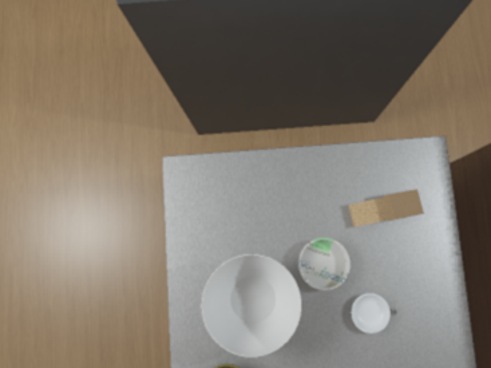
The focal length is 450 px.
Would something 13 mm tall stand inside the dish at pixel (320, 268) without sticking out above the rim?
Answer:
yep
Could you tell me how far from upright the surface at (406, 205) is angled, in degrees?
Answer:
68°
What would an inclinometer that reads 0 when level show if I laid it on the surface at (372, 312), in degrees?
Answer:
2°
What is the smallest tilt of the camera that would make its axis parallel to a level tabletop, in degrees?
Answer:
81°
